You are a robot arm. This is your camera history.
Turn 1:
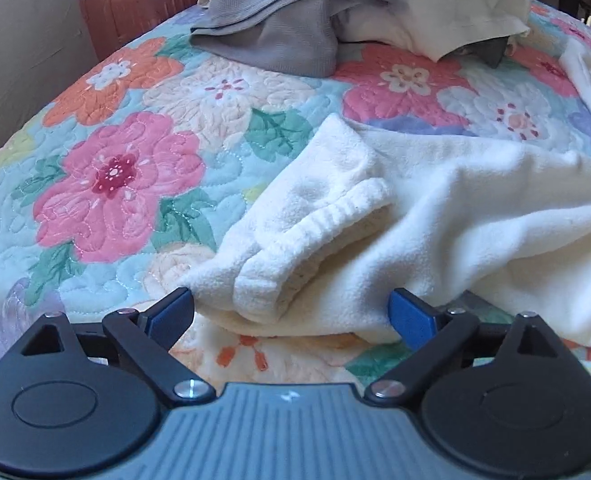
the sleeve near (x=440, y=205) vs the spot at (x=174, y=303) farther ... the sleeve near (x=440, y=205)
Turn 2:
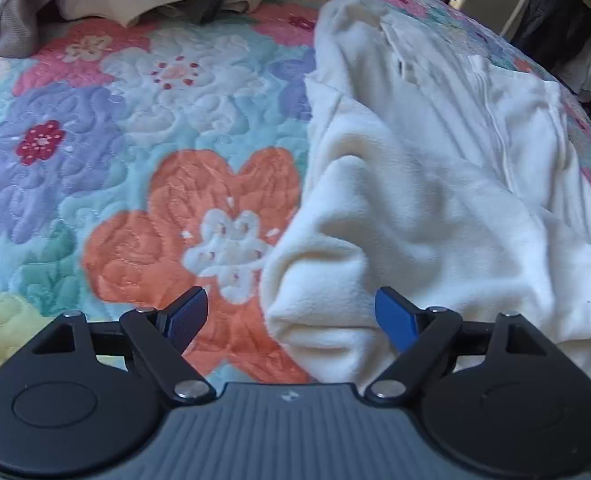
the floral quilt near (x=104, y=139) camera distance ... 0.229 meters
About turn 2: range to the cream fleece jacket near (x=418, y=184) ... 0.229 meters
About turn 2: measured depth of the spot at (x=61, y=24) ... 0.286 meters
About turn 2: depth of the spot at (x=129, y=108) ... 0.249 meters
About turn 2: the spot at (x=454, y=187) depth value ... 0.270 meters
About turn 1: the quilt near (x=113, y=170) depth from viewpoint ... 0.255 meters
